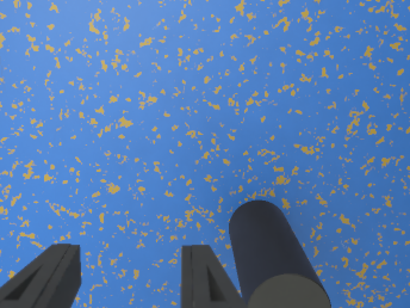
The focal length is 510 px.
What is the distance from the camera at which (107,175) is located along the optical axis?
0.210 metres

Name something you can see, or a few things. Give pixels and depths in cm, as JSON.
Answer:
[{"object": "cylinder", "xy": [277, 277], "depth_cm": 14.5}]

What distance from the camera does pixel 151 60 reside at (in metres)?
0.200

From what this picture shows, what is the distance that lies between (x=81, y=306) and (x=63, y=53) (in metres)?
0.109

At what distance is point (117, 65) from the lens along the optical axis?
0.200 meters

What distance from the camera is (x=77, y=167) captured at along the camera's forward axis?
0.684 ft

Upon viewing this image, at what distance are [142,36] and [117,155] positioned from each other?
0.049 metres

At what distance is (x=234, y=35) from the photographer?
0.653 feet

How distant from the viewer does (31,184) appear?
209 millimetres

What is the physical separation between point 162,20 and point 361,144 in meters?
0.094

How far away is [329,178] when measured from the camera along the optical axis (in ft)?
0.697

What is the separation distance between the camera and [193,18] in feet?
0.647

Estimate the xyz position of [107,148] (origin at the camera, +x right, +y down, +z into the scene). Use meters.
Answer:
(-0.040, -0.002, 0.207)

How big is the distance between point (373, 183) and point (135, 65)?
10.9 centimetres

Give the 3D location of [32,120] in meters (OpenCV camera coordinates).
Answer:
(-0.070, -0.013, 0.204)
